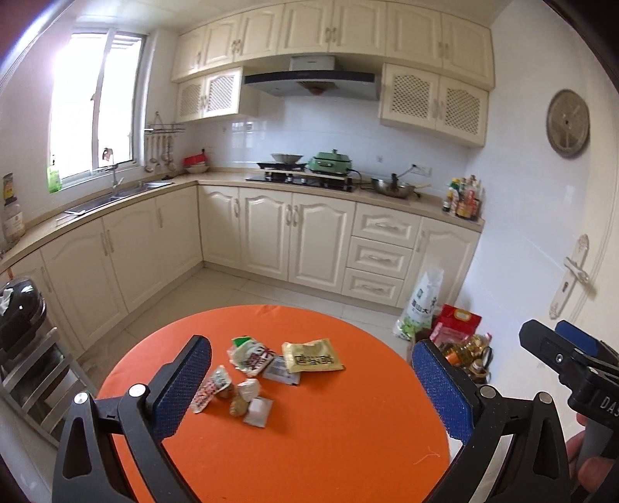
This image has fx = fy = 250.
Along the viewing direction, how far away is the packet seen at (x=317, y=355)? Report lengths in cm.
32.9 cm
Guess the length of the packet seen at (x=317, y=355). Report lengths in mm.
74 mm
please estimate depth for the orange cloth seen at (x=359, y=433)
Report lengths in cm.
22.8 cm
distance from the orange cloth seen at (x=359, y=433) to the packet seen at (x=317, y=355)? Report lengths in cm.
12.9 cm
